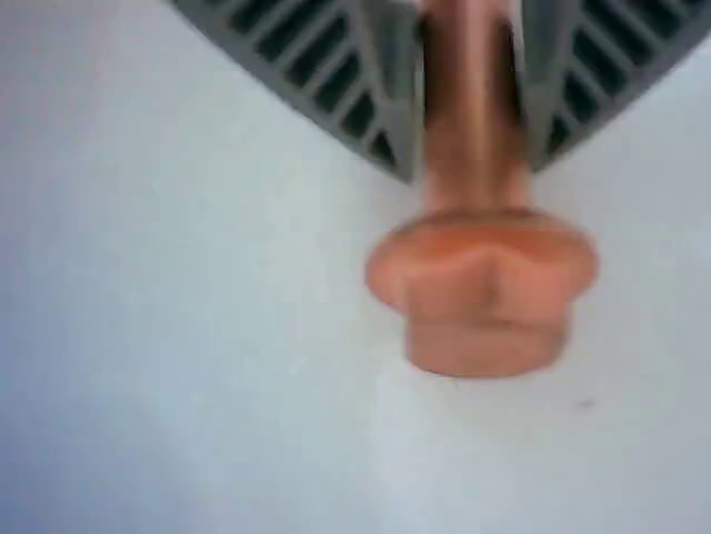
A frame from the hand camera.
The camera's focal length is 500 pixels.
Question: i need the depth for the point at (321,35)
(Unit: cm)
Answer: Around 8.1 centimetres.

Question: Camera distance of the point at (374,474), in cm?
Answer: The camera is 15.6 centimetres from the point at (374,474).

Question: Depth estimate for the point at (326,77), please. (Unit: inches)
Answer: About 3.4 inches.

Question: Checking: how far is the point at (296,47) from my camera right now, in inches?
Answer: 3.2 inches from the camera.

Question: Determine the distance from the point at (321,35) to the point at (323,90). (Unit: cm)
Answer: Approximately 0.9 centimetres.

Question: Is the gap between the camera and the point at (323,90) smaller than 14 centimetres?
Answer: yep

